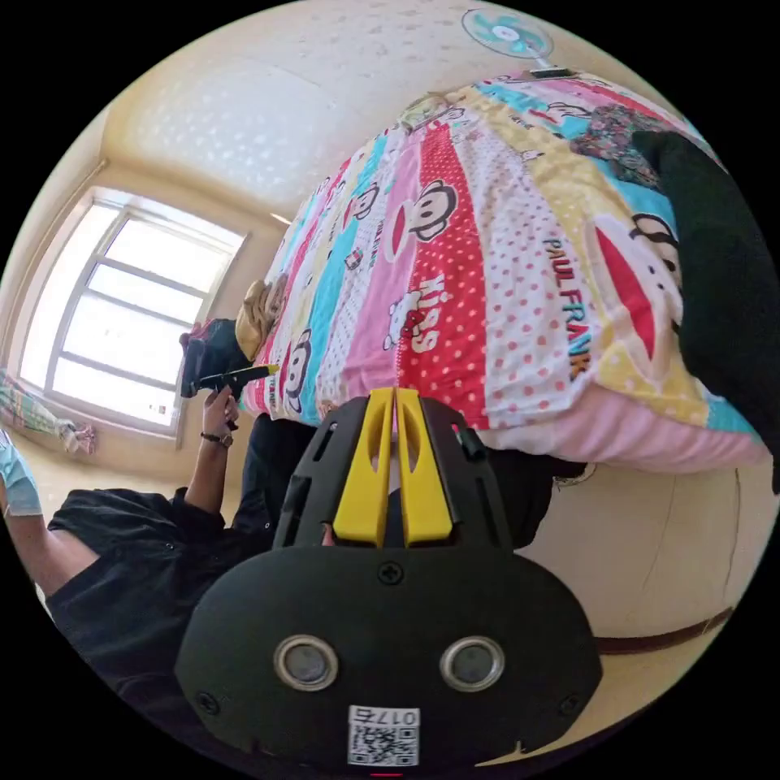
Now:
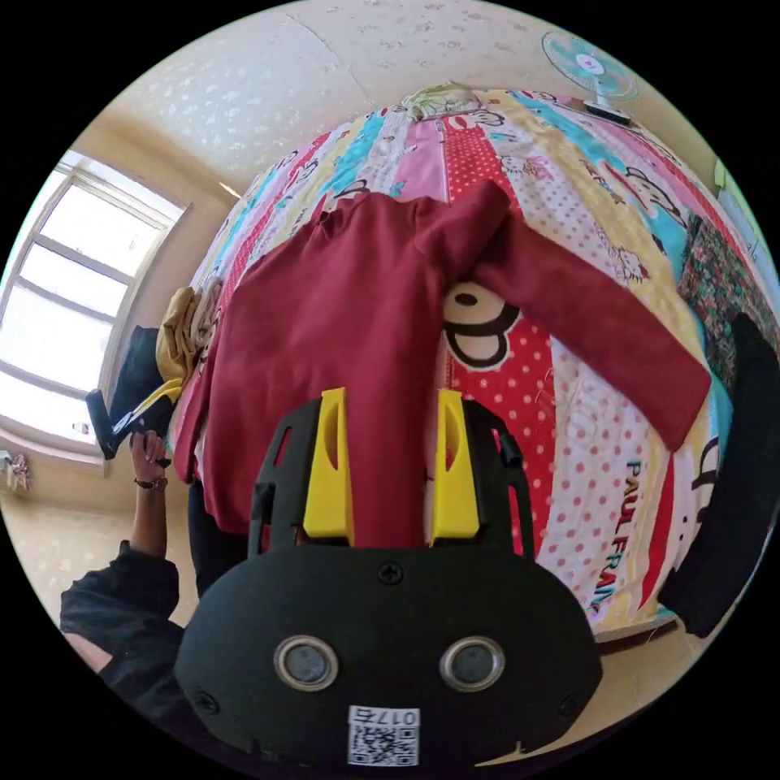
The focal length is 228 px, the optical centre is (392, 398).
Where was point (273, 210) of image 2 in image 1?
[319, 220]
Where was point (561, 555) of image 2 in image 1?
[507, 308]
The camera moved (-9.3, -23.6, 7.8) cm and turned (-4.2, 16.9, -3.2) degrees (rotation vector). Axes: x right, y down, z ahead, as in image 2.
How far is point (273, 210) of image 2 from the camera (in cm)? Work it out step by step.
Same point in image 1: (319, 220)
Lens distortion: too large to triangulate
Depth by eye ≈ 52.7 cm
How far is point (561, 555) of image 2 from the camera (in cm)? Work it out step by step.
Same point in image 1: (507, 308)
Lens distortion: too large to triangulate
Depth by eye ≈ 13.7 cm
